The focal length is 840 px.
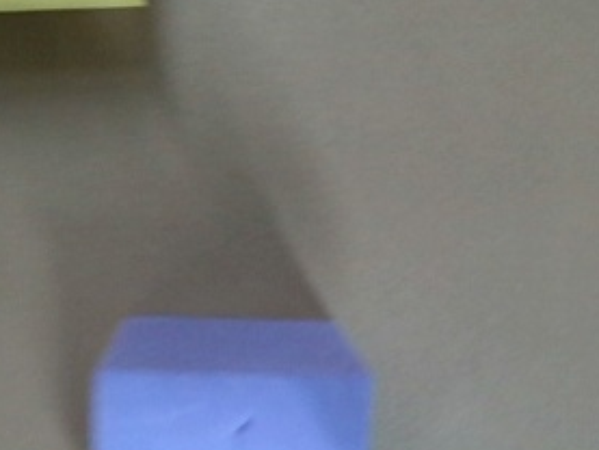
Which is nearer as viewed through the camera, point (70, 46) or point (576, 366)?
point (70, 46)

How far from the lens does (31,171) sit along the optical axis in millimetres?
230

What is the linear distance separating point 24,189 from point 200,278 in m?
0.054

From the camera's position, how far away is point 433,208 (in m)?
0.242

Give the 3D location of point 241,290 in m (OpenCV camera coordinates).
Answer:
(-0.017, 0.019, 0.239)

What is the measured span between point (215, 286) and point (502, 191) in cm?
8.7

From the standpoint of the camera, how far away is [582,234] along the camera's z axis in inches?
9.72

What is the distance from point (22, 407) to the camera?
0.235m

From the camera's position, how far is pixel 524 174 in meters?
0.244

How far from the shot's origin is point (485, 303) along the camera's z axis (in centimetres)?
24.6

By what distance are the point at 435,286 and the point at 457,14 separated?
77 millimetres

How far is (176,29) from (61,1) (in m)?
0.031

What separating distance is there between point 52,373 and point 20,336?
0.014m

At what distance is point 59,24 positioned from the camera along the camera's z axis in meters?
0.228

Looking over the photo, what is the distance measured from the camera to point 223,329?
8.80 inches

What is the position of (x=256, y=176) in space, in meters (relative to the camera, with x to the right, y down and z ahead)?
(-0.012, -0.013, 0.237)

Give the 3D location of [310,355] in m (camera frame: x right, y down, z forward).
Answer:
(0.002, 0.032, 0.200)

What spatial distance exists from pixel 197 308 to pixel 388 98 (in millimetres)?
80

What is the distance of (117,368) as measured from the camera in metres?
0.178
